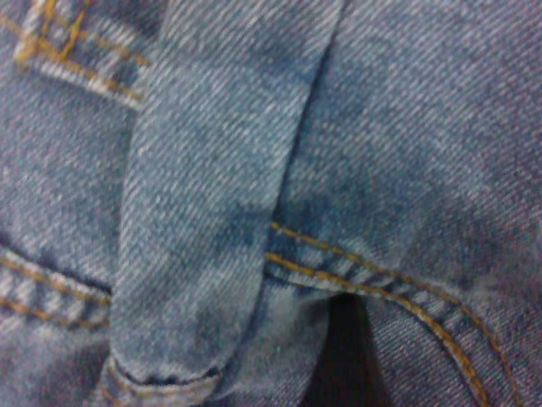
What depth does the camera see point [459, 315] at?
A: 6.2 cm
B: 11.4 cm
B: 11.4 cm
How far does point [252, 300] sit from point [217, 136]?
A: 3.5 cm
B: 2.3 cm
A: 3.5 cm
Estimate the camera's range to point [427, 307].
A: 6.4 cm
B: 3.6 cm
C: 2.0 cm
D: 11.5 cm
D: 11.5 cm
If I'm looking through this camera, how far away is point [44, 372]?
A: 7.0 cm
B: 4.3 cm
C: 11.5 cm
C: 11.5 cm
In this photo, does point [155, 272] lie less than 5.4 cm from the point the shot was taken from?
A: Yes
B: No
B: No
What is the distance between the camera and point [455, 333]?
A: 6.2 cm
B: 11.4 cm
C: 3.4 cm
B: 11.4 cm
